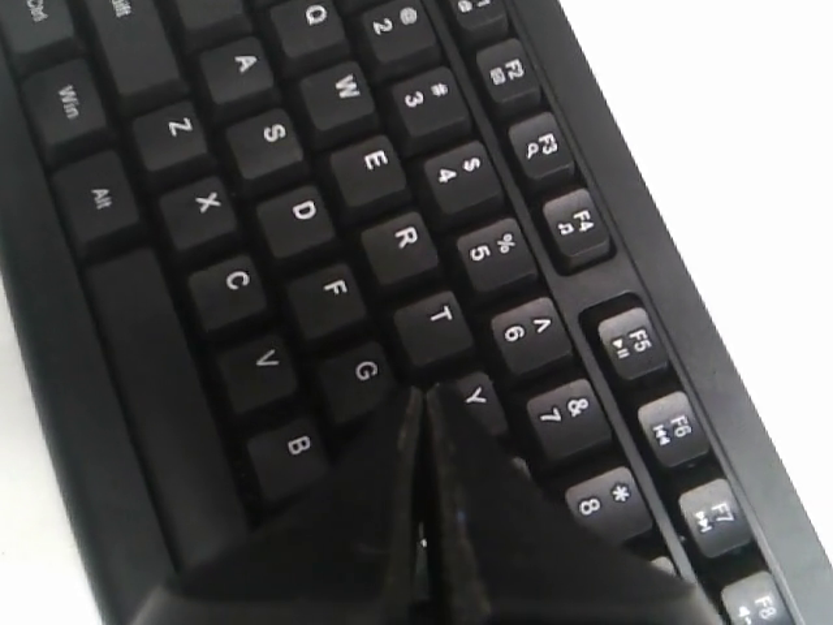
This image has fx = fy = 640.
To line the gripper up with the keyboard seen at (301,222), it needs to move 2.5 centimeters to the left.
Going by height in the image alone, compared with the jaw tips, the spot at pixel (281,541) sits lower.
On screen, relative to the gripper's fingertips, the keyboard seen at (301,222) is higher.
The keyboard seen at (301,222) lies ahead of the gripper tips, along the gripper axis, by 3.2 centimeters.
